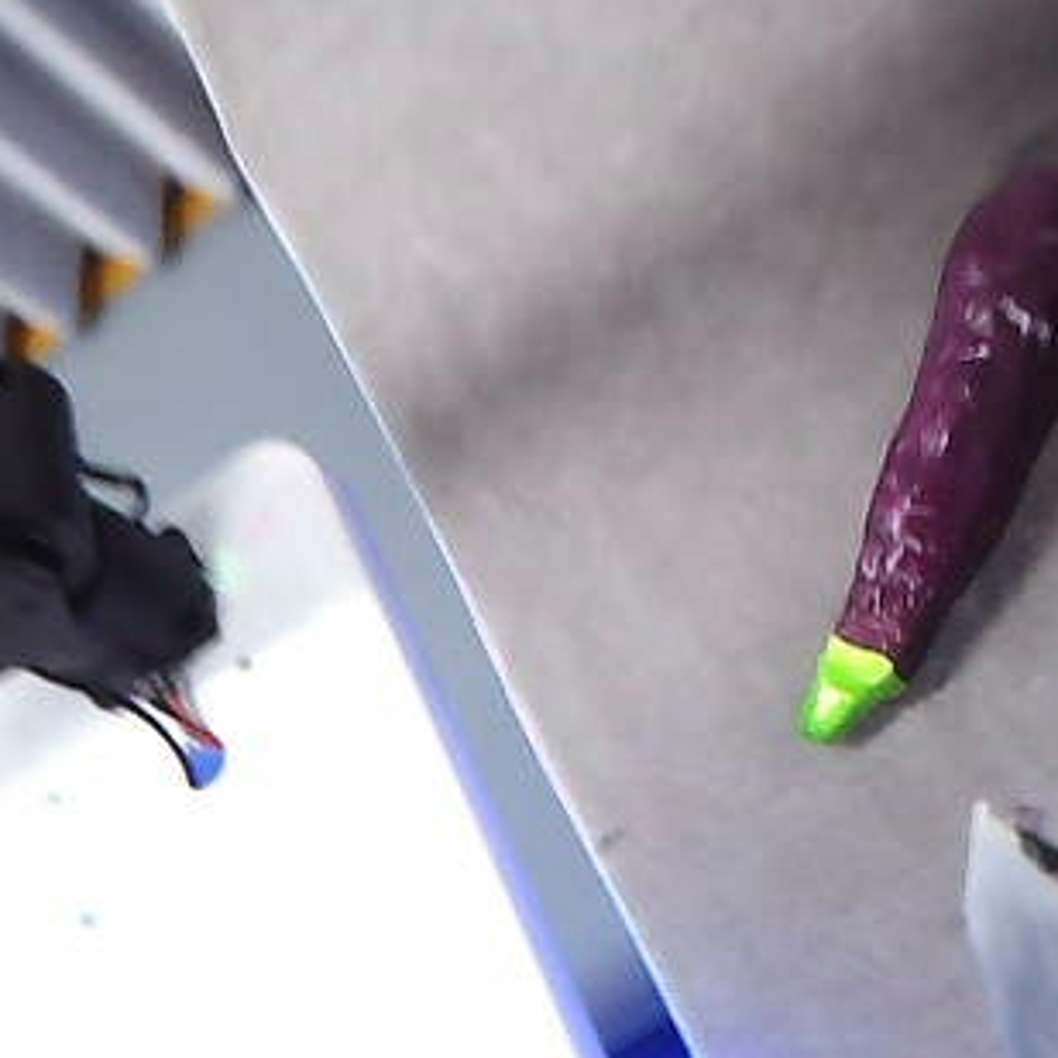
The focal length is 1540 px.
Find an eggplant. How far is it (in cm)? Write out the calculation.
Pixel: (1025, 266)
Edge pixels: (891, 440), (1025, 483)
Span in pixels = √((1025 - 891)² + (483 - 440)²) = 141 px
Real span ≈ 3.7 cm
Distance = focal length × real span / span in pixels = 1540 × 3.7 / 141 = 40.4 cm
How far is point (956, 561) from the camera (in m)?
0.413
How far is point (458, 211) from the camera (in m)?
0.571
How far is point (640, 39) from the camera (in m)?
0.556
